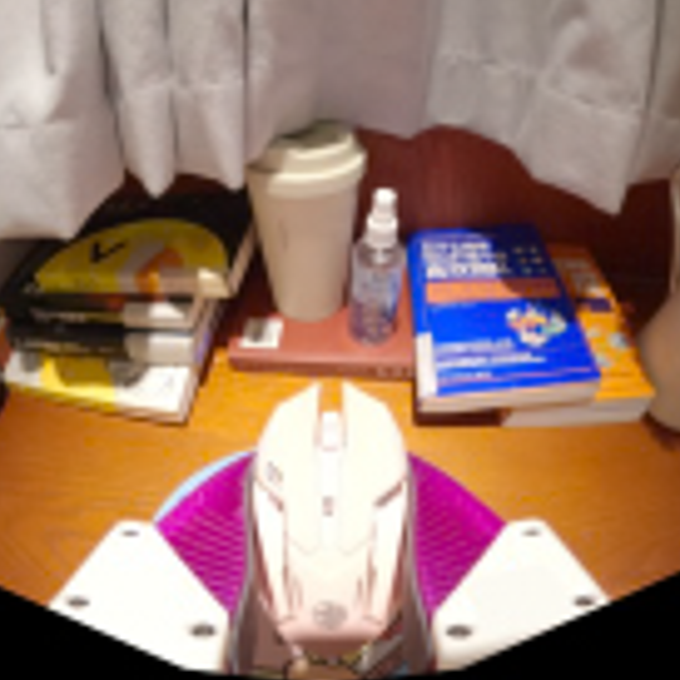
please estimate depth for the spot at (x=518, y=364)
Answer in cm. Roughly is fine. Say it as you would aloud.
thirty-two centimetres

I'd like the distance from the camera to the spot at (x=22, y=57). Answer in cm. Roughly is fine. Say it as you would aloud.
fourteen centimetres

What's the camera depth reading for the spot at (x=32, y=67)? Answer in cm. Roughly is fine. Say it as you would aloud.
fourteen centimetres

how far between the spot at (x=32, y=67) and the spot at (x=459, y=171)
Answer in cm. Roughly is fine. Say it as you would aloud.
thirty-eight centimetres

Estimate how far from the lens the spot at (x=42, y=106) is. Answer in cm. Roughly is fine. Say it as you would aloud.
fifteen centimetres

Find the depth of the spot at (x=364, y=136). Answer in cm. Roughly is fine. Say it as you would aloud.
thirty-eight centimetres

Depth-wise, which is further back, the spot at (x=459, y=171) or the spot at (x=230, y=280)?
the spot at (x=459, y=171)

